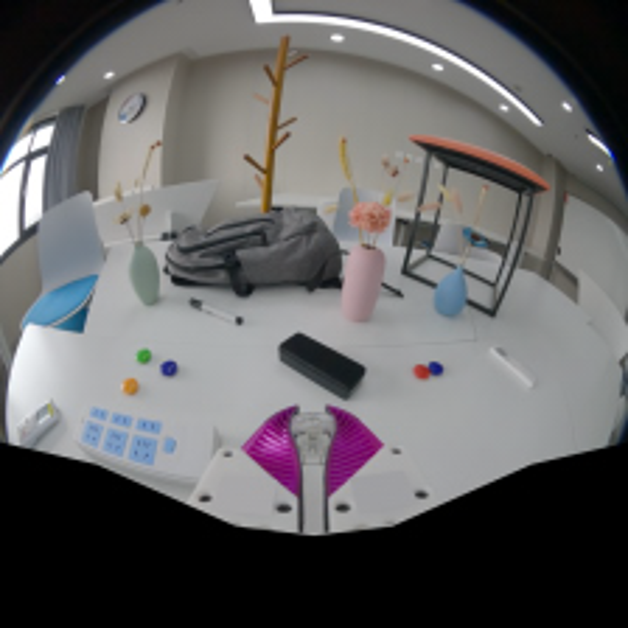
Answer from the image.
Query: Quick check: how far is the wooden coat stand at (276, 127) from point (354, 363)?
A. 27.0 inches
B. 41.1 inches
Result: B
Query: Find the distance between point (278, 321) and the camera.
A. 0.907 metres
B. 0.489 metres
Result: B
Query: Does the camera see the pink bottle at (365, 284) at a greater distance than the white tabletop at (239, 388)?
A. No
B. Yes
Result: B
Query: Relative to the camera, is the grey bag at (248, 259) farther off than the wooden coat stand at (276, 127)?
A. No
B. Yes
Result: A
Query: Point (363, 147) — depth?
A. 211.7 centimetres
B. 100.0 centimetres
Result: A
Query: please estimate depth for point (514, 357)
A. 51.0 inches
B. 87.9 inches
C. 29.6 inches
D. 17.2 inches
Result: D
